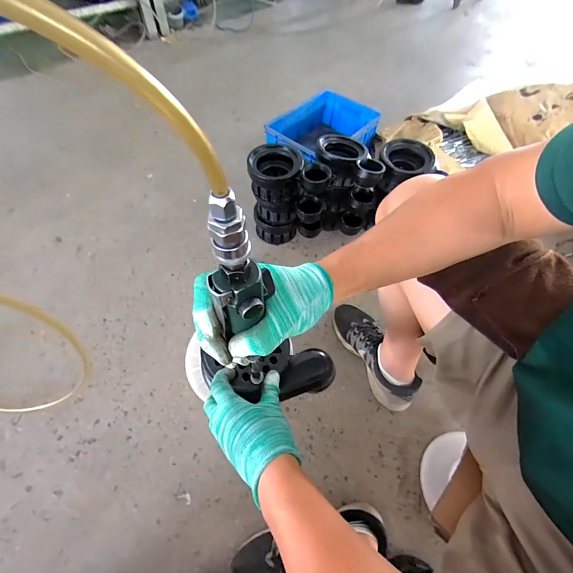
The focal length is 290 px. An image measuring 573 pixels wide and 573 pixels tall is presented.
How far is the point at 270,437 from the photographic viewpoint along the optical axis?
32.6 cm

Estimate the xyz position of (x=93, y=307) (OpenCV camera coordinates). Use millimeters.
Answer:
(-530, 59, 793)

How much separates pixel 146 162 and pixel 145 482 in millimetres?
1048

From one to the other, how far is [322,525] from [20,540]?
26.40 inches

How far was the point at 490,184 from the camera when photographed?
297 mm

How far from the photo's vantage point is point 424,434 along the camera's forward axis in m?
0.672

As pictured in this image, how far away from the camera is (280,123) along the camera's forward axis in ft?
3.919

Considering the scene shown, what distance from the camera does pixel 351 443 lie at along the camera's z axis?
2.157 feet

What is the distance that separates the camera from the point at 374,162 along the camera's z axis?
748 mm

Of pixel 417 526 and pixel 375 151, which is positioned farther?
pixel 375 151

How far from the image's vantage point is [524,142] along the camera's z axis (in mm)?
1049

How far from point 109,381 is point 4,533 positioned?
298 millimetres

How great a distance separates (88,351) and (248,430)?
60.3cm

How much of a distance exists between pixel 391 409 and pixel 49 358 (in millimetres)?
847

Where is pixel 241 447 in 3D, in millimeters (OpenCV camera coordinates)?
(-51, 184, 330)

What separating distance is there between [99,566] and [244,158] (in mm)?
1150

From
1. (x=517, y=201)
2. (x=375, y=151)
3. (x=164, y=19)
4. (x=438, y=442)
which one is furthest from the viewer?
(x=164, y=19)

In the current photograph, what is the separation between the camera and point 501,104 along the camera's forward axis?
1.082m

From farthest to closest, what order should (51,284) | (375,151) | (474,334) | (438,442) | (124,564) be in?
1. (375,151)
2. (51,284)
3. (438,442)
4. (124,564)
5. (474,334)

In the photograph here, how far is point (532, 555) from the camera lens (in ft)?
0.860

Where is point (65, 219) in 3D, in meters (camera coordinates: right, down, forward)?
(-0.732, -0.223, 0.956)

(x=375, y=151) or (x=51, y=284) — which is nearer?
(x=51, y=284)

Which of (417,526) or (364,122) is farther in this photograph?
(364,122)
